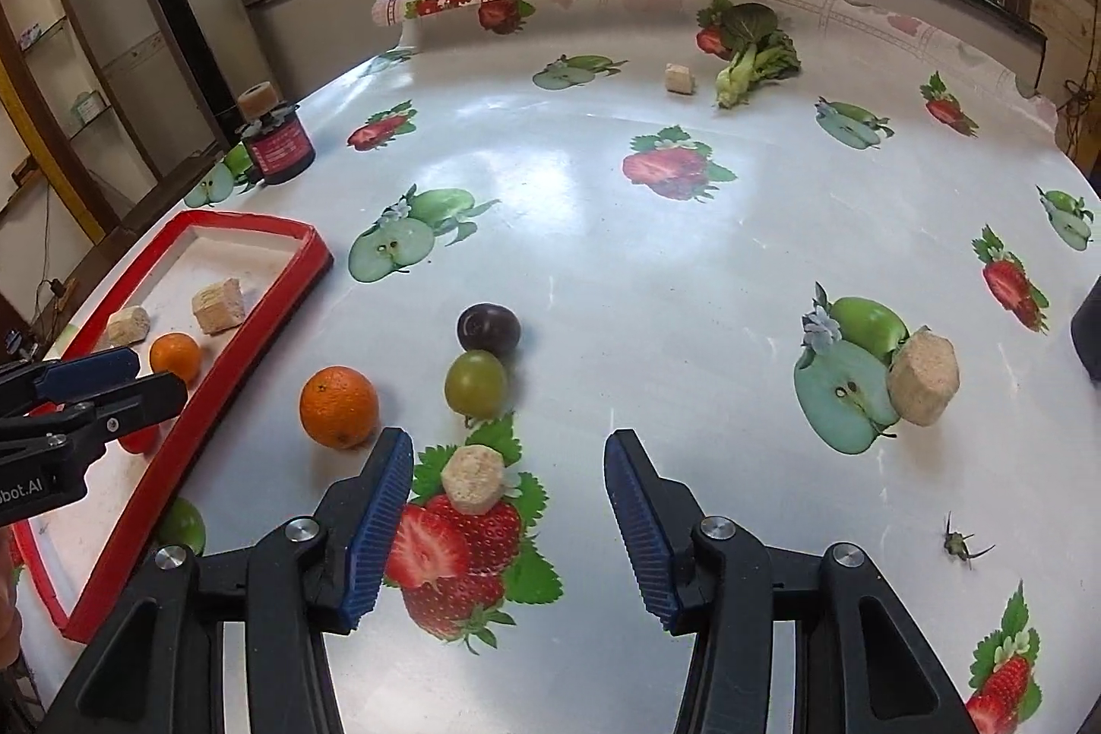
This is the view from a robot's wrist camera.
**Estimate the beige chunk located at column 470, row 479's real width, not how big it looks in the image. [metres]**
0.024m.

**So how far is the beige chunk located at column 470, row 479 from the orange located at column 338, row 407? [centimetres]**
6.4cm.

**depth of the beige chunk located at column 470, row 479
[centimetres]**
16.2cm.

